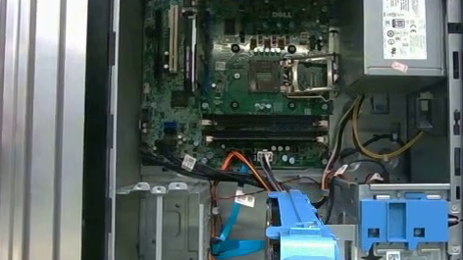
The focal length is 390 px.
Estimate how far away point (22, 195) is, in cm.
51.1
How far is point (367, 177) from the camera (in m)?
0.453
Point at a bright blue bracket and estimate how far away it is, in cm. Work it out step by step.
Pixel: (412, 221)
Endpoints: (360, 223), (447, 220)
Span in the image = √((447 − 360)² + (223 − 220)²) = 87 px
True span ≈ 8.2 cm
Depth = focal length × true span ÷ span in the image = 390 × 8.2 ÷ 87 = 36.8 cm
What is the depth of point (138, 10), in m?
0.480
